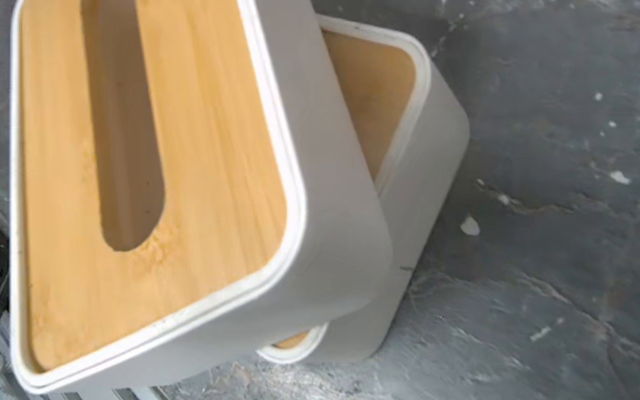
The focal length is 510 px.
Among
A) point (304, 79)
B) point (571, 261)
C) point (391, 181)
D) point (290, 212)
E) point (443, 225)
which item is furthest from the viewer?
point (443, 225)

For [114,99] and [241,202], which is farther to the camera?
[114,99]

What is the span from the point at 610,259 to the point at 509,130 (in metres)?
0.060

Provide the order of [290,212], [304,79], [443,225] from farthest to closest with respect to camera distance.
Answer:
[443,225]
[304,79]
[290,212]

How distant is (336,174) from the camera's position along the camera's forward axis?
0.477 ft

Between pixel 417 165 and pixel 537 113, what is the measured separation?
6.3 centimetres

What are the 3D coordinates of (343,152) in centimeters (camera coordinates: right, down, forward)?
(0.6, -1.4, 15.5)

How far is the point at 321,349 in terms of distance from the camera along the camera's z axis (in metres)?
0.185

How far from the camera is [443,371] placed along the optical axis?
0.214 metres

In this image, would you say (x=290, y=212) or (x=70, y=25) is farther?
(x=70, y=25)

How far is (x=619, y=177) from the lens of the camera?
0.200 meters

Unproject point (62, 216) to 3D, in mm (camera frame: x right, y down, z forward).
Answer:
(-92, 5, 174)

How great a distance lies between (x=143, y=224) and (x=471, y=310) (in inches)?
5.23

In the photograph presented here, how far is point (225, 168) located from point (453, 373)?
5.05 inches

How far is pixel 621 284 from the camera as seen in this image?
0.193 metres

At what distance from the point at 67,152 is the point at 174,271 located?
74mm

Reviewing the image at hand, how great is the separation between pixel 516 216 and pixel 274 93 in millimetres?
124

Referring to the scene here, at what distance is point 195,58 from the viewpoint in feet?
0.515

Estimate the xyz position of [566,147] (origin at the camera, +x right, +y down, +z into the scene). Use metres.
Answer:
(0.096, -0.020, 0.211)

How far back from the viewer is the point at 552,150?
0.699 feet

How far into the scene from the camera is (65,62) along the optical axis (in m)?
0.195

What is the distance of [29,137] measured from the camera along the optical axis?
0.196 meters

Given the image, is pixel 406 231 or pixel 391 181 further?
pixel 406 231
